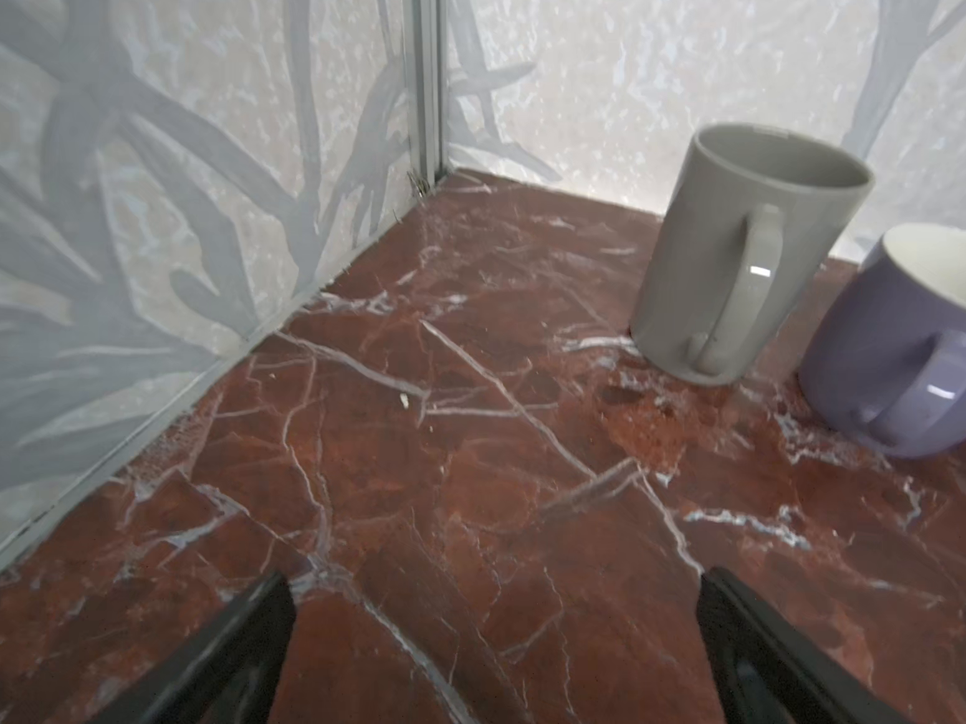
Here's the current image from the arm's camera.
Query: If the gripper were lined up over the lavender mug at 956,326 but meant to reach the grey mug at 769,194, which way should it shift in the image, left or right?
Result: left
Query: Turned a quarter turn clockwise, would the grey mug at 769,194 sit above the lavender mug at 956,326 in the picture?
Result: yes
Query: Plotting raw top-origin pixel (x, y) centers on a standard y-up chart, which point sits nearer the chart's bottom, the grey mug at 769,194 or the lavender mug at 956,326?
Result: the grey mug
